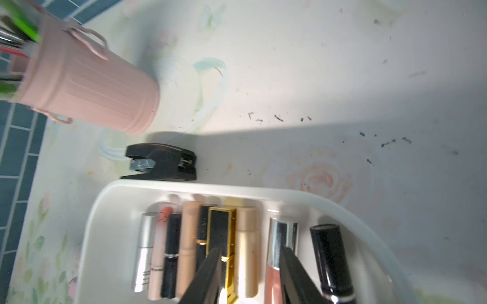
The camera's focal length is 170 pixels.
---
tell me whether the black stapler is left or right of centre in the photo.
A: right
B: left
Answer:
B
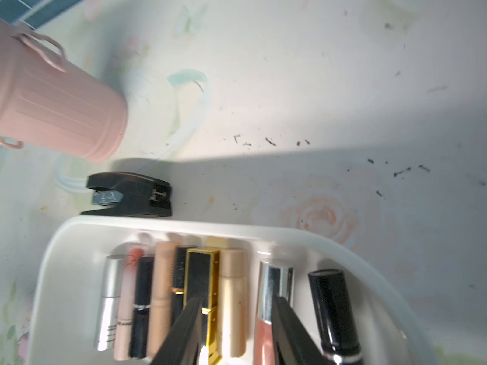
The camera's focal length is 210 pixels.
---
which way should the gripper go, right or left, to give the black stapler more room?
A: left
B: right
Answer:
B
